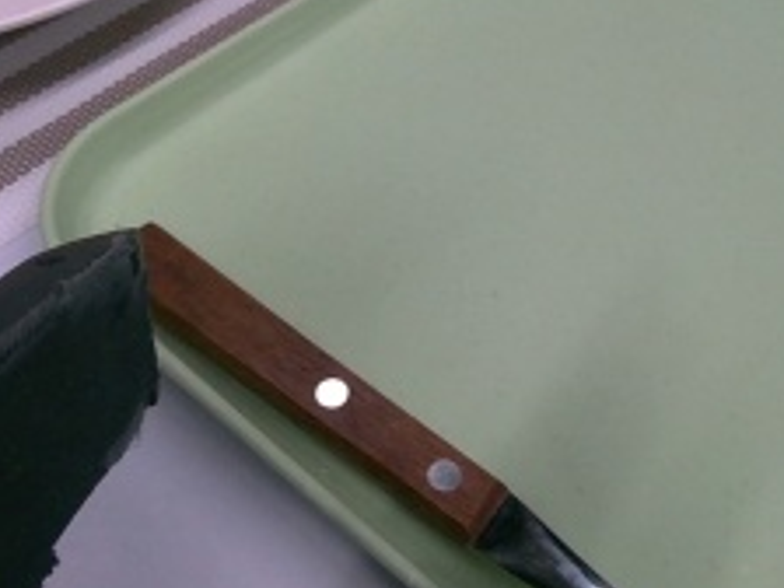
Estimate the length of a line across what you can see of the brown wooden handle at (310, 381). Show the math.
Actual size ≈ 1.3 cm
Opposite edges: (288, 412), (328, 359)
Apparent size = √((328 − 288)² + (412 − 359)²) = 66 px
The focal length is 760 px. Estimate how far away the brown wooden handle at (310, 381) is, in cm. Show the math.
Distance from the camera = focal length × actual size ÷ apparent size = 760 × 1.3 ÷ 66 = 15.0 cm
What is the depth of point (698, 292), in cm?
19.2
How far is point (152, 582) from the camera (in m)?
0.140
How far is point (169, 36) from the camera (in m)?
0.229
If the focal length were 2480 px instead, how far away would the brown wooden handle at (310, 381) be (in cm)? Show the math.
Distance from the camera = focal length × actual size ÷ apparent size = 2480 × 1.3 ÷ 66 = 48.8 cm
